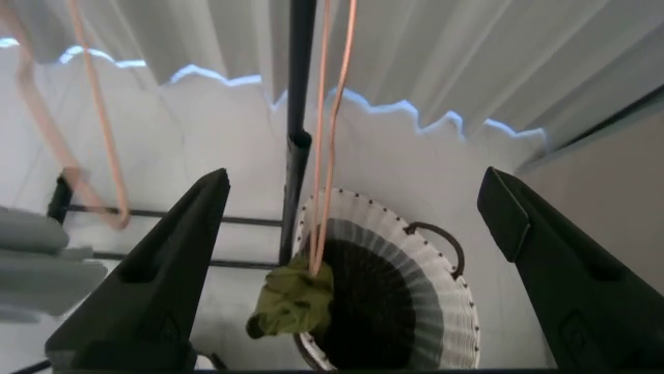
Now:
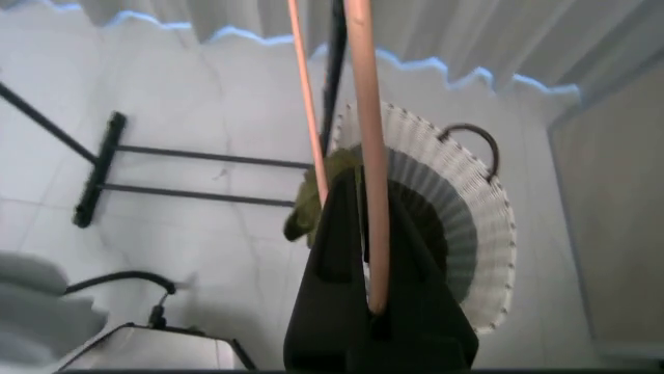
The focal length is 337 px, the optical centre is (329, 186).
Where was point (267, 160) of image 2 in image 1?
[232, 217]
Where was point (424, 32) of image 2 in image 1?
[394, 81]
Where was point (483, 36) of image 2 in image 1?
[453, 88]
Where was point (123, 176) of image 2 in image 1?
[76, 238]
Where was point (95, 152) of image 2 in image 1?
[44, 213]
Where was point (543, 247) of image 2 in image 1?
[508, 299]
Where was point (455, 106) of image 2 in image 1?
[426, 152]
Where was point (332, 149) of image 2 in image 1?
[295, 249]
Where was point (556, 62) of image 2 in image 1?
[524, 110]
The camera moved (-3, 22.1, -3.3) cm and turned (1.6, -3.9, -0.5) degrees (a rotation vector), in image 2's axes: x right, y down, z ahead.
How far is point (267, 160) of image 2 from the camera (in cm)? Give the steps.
Match in image 1: (232, 217)
Lens distortion: small
With the camera's turn undone = (232, 217) rotated by (-1.6, 3.9, 0.5) degrees = (256, 225)
Shift in y = 225 - 160 = 65 px
Pixels from centre = 225 - 186 = 39 px
Depth = (focal length * move down - pixels from centre * move ahead) / shift = (337 * 22.1 - 39 * (-3.3)) / 65 = (7447.7 - (-128.7)) / 65 = 7576.4 / 65 = 116.6 cm
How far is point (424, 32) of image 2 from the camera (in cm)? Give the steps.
Match in image 1: (394, 81)
Lens distortion: small
With the camera's turn undone = (394, 81) rotated by (-1.6, 3.9, 0.5) degrees = (418, 90)
Shift in y = 90 - 32 = 58 px
Pixels from centre = 90 - 186 = -96 px
Depth = (focal length * move down - pixels from centre * move ahead) / shift = (337 * 22.1 - (-96) * (-3.3)) / 58 = (7447.7 - 316.8) / 58 = 7130.9 / 58 = 122.9 cm
